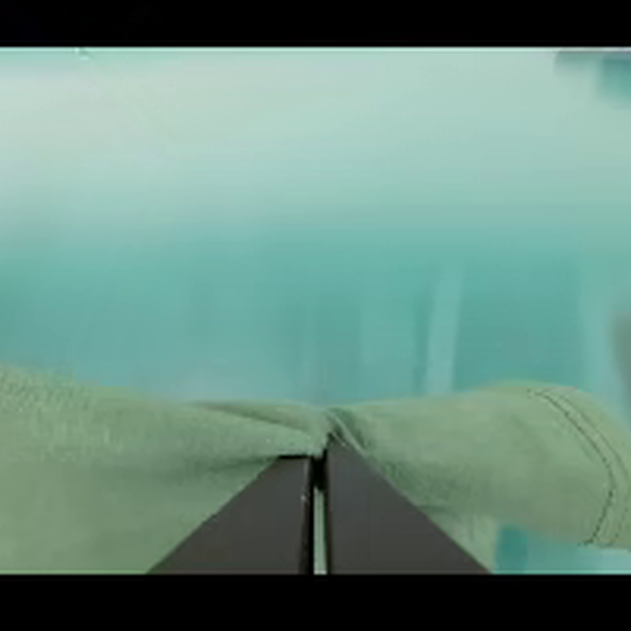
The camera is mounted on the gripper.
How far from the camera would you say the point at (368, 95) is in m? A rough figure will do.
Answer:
Approximately 0.59m
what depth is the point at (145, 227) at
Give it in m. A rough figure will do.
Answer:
Approximately 0.51m
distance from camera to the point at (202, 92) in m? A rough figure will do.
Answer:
Approximately 0.58m
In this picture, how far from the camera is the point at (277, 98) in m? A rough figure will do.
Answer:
Approximately 0.58m
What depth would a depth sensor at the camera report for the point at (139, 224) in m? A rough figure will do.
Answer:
Approximately 0.51m
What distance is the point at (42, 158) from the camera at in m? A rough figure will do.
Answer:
Approximately 0.54m
